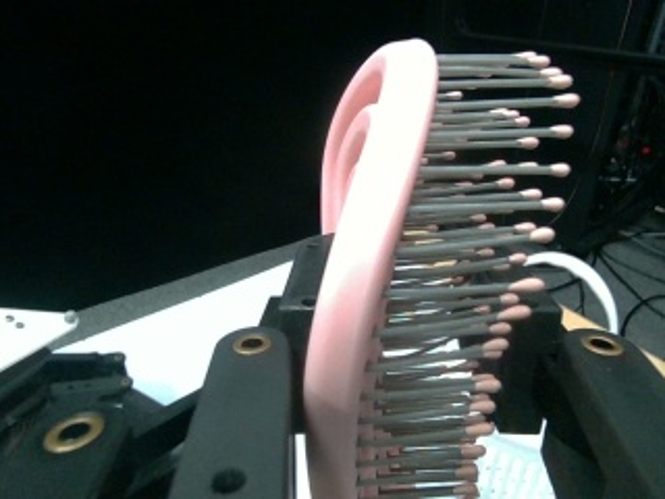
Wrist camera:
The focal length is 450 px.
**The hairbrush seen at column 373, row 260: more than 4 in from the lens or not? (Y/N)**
N

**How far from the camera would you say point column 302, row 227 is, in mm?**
Approximately 1626 mm

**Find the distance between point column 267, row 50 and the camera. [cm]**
Approximately 124.6 cm

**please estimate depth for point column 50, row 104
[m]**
Approximately 1.045 m

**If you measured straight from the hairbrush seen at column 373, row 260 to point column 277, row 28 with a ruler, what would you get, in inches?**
Approximately 52.2 in

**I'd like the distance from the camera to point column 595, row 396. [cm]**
Approximately 5.9 cm

